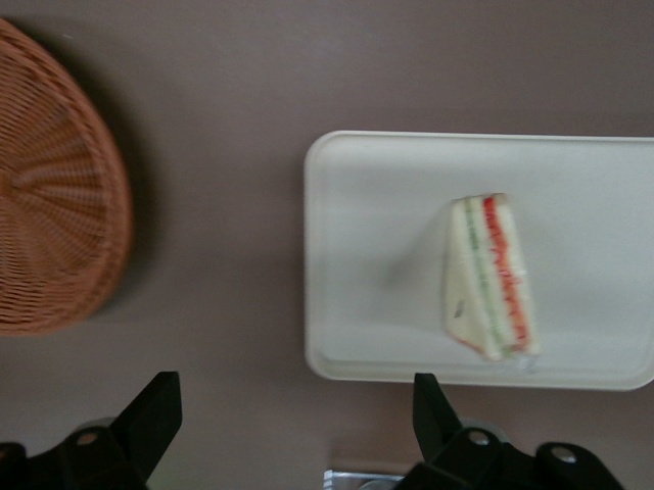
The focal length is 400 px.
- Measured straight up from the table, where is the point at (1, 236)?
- Approximately 1.7 cm
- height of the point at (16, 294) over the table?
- Approximately 2.3 cm
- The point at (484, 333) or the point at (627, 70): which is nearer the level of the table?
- The point at (627, 70)
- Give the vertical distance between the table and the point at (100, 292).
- Approximately 5.8 cm
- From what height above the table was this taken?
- Approximately 36.8 cm
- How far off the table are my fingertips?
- Approximately 23.4 cm
